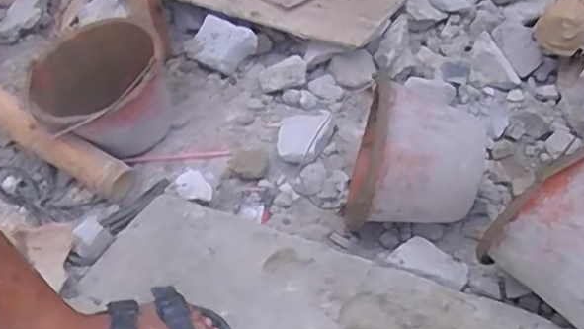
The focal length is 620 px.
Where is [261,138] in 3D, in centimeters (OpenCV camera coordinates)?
(-5.6, -4.8, 115.0)

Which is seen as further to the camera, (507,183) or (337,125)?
(337,125)

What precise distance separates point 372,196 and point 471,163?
0.152 m

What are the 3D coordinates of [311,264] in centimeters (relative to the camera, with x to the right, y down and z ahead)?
(2.7, 13.5, 83.8)

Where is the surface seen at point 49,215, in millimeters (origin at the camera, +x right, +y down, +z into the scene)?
(-421, 89, 1110)

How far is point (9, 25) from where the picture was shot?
1.602 metres

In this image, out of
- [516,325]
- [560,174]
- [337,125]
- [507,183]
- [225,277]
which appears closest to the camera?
[560,174]

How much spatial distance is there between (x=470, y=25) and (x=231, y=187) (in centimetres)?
66.9

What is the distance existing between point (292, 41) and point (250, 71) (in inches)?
4.59

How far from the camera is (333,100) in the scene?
1.208 m

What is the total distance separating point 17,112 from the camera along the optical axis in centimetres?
111.3

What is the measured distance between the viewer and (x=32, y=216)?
1.115 m

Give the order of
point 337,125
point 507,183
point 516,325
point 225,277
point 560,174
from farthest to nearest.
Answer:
1. point 337,125
2. point 507,183
3. point 225,277
4. point 516,325
5. point 560,174

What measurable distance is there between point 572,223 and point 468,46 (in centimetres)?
68.9

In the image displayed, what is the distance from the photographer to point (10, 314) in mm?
666

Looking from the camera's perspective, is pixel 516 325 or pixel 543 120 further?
pixel 543 120

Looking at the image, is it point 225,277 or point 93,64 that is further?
point 93,64

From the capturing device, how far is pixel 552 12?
3.684 feet

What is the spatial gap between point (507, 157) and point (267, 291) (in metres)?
0.515

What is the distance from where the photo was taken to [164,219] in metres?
0.946

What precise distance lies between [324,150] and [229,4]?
1.410 feet

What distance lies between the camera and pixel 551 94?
3.802ft

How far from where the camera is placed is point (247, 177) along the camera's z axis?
1.079 meters
